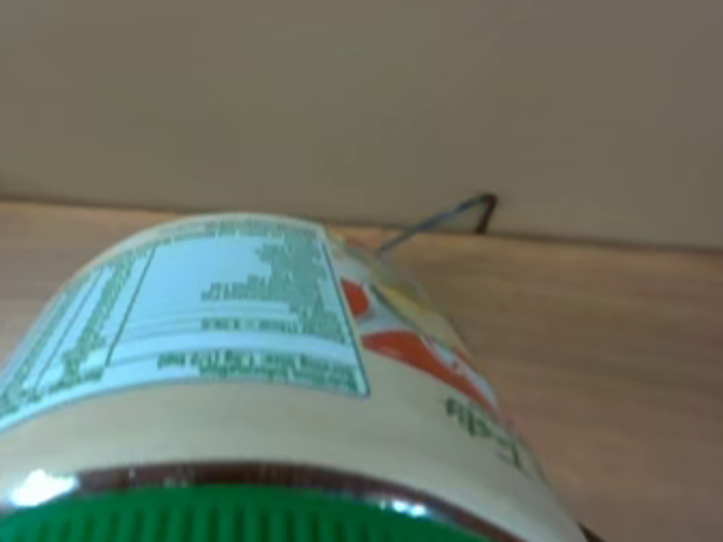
Operator: Distance of the point at [95, 192] relative to the point at [592, 287], in cm?
Robot: 41.6
Operator: Tell me how far into the scene the point at [347, 76] sits, measured from the camera. In cm, please.
Robot: 43.1
Operator: Camera-to-point at [592, 287] range, in cm?
Robot: 53.5
